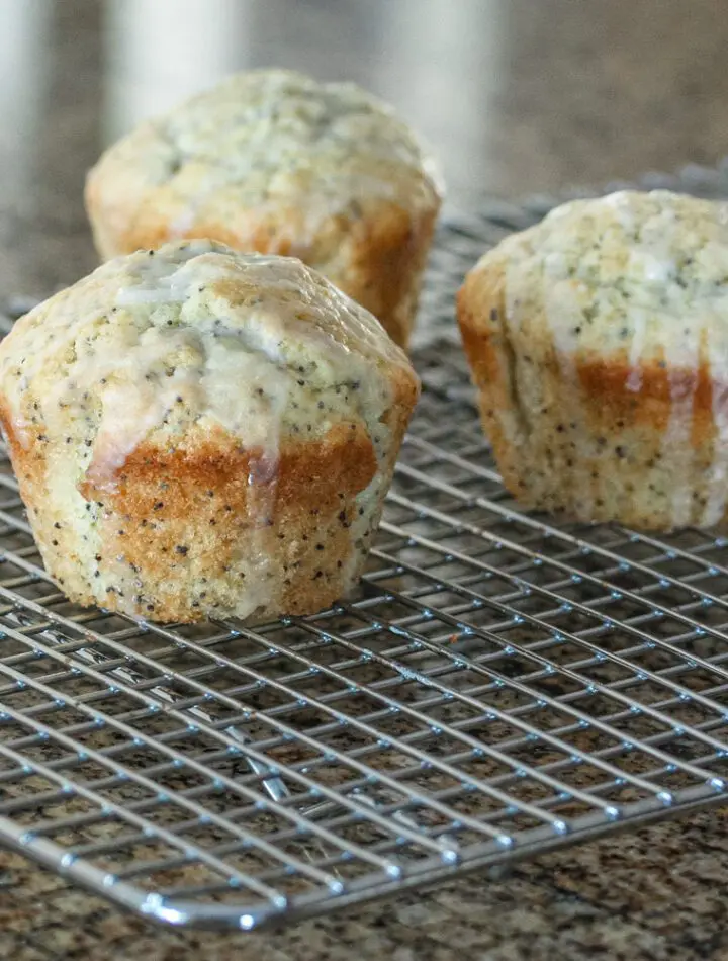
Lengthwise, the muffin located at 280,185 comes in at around 71 millimeters.
